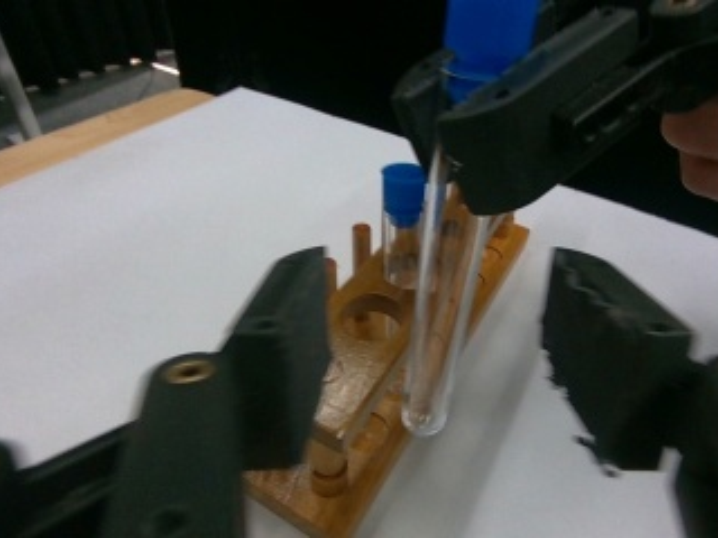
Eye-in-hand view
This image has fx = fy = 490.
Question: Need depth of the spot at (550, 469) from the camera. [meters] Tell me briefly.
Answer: Relative to the camera, the spot at (550, 469) sits at a depth of 0.218 m.

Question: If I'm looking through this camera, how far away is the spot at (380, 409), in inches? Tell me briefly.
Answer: The spot at (380, 409) lies at roughly 8.8 in from the camera.

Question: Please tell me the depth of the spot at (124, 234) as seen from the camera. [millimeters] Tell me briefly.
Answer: The spot at (124, 234) appears at a camera distance of 346 mm.

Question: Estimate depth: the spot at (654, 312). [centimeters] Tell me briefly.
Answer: Along the camera's viewing axis, the spot at (654, 312) is 7.4 cm out.

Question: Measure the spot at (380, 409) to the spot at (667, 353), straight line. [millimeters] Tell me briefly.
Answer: Going straight from the spot at (380, 409) to the spot at (667, 353) covers 168 mm.

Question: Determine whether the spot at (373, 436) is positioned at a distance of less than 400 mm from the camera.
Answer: yep

